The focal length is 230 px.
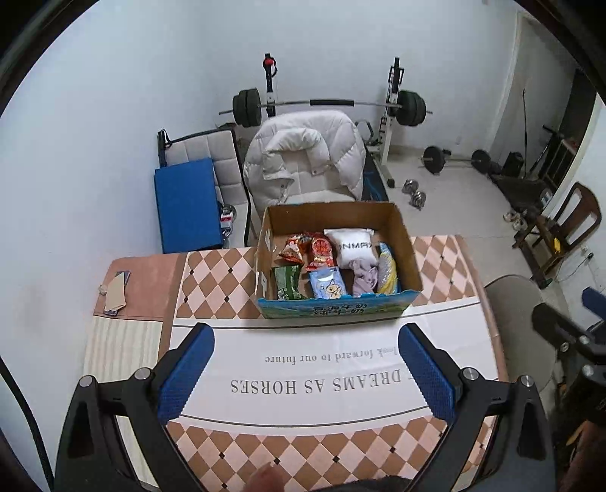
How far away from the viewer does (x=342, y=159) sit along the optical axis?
3.338ft

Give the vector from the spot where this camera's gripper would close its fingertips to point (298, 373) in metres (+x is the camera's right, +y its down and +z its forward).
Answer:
(-0.013, 0.205, 0.305)

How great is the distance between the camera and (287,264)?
1.889 feet

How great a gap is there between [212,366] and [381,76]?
220.4 cm

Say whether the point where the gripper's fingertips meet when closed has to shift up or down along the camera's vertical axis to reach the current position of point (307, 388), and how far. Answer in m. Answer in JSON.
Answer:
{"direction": "down", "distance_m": 0.231}

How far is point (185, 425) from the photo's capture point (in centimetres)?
35.5

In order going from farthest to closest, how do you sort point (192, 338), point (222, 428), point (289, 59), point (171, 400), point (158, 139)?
point (289, 59) → point (158, 139) → point (222, 428) → point (192, 338) → point (171, 400)

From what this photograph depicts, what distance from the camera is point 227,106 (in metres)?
1.60

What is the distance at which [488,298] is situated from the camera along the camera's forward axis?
19.46 inches

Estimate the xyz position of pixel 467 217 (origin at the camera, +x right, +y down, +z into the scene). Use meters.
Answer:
(1.401, -0.334, 1.632)

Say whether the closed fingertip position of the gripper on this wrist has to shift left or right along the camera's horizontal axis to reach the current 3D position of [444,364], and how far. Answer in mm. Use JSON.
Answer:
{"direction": "right", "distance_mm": 57}

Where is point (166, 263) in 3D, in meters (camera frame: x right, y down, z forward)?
(-0.406, 0.022, 0.600)

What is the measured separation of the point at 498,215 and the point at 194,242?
2.49 meters

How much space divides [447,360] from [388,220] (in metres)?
0.55

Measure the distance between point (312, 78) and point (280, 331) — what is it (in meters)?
1.90

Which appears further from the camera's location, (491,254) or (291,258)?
(491,254)

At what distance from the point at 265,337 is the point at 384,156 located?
1.95m

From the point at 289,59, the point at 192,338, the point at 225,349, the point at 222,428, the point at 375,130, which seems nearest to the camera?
the point at 192,338

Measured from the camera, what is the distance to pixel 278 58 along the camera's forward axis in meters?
1.32

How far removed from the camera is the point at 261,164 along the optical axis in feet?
3.18

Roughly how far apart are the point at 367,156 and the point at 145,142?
163.7 centimetres

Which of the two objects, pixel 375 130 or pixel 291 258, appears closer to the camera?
pixel 291 258

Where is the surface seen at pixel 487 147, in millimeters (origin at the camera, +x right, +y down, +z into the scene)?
(2169, -1300, 1897)

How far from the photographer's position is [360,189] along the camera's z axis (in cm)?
112.6

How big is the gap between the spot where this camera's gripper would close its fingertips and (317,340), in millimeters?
376

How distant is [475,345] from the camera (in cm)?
43.1

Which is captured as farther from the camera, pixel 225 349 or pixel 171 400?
pixel 225 349
